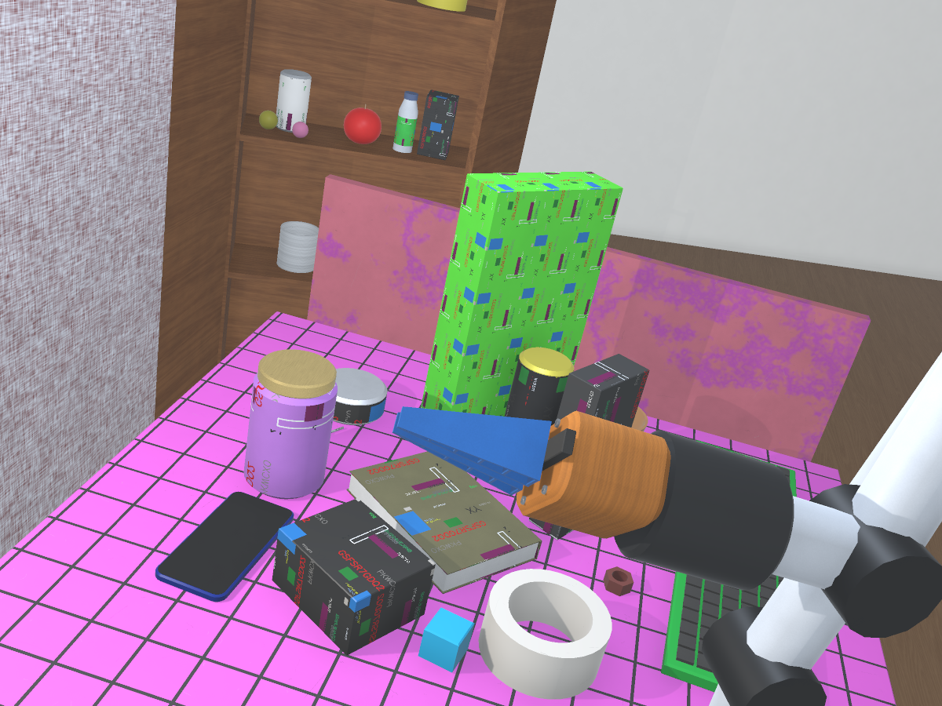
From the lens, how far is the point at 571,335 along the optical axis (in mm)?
1184

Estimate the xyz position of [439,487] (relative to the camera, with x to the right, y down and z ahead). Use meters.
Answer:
(-0.033, 0.143, 1.003)

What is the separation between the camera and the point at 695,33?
3619 millimetres

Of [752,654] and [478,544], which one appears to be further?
[478,544]

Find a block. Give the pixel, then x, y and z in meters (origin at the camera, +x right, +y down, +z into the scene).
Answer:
(446,639), at (-0.021, 0.242, 0.796)

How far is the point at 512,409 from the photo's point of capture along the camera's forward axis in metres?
1.117

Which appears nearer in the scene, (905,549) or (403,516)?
(905,549)

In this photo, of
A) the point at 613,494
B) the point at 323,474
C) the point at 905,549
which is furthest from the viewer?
the point at 323,474

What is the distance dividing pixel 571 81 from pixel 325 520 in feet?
10.087

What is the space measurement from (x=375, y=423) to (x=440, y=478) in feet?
0.504

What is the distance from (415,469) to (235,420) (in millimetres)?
226

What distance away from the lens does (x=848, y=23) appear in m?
3.684

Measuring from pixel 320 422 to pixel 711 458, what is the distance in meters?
0.512

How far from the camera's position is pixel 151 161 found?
4.157 feet

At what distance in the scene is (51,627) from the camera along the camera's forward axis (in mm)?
766

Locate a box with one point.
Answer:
(516, 281)

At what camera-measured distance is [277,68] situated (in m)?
2.082

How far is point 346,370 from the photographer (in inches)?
45.96

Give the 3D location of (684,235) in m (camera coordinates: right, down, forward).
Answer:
(0.908, -0.500, 4.020)
